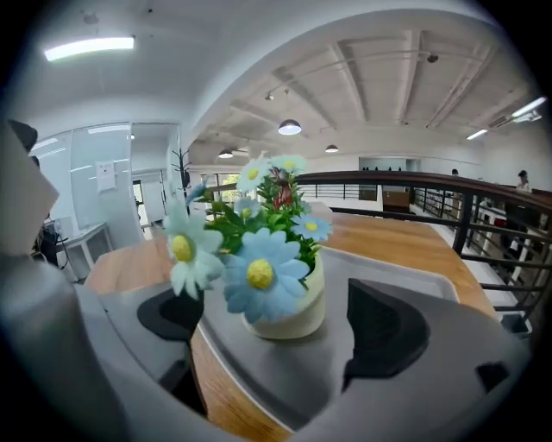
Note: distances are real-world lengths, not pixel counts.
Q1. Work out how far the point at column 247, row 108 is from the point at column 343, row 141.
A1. 492 centimeters.

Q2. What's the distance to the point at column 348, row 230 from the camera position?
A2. 42 centimeters.

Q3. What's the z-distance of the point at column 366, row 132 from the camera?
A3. 488 centimeters.

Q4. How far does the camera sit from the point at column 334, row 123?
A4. 492 centimeters.

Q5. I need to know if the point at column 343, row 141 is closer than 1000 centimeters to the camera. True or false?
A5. True.

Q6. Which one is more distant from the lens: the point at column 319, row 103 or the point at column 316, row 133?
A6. The point at column 316, row 133.

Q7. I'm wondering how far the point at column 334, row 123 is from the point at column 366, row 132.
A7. 174 centimeters.

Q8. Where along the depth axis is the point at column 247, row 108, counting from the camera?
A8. 349 centimeters.

